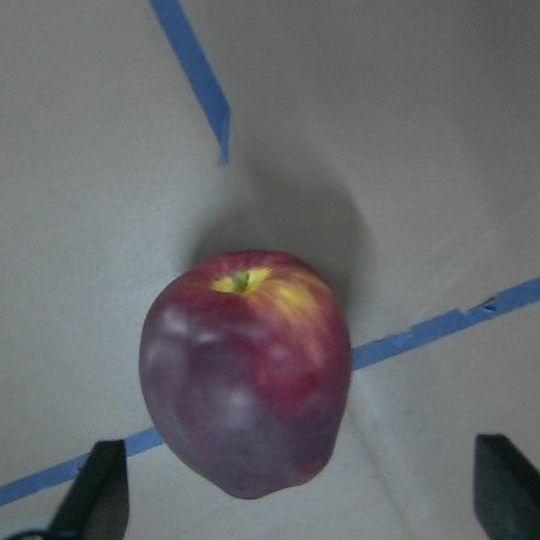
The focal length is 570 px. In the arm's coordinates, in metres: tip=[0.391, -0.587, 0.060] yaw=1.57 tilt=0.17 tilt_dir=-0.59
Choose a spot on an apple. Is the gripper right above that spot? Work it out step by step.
Apple: pixel (245, 346)
Spot straight below the gripper: (298, 424)
Error right in the picture ≈ -0.016 m
Error up in the picture ≈ 0.023 m
Picture right, in the arm's axes = (cos(yaw), sin(yaw)) = (cos(1.57), sin(1.57)) = (0.001, 1.000)
Picture up, in the arm's axes = (-sin(yaw), cos(yaw)) = (-1.000, 0.001)
Move = error right × picture right + error up × picture up = -0.016 × (0.001, 1.000) + 0.023 × (-1.000, 0.001) = (-0.023, -0.016) m
New position = tip + move = (0.391, -0.587) + (-0.023, -0.016) = (0.368, -0.603) m
Length of the move = √((-0.023)² + (-0.016)²) = 0.028 m
Lined up (within 0.02 m)? 0.028 ≥ 0.02, so no
